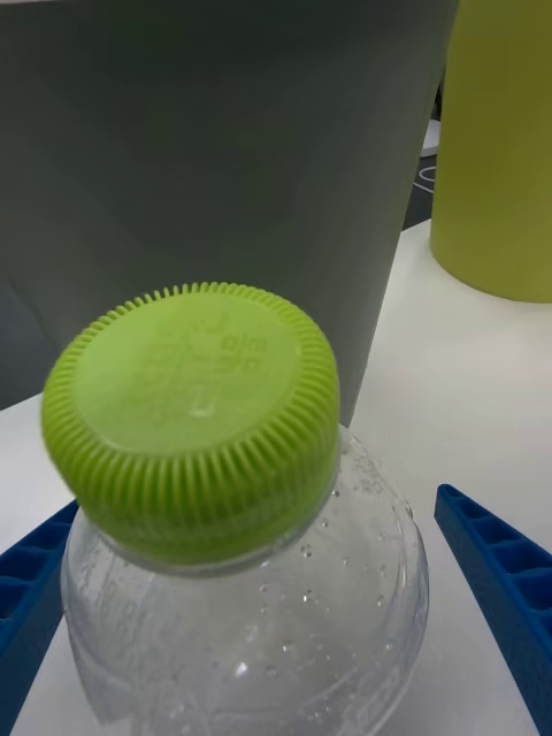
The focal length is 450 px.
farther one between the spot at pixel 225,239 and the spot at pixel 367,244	The spot at pixel 367,244.
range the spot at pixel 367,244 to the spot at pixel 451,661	7.3 inches.
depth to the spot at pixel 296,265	5.6 inches.
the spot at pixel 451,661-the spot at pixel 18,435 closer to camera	The spot at pixel 451,661.
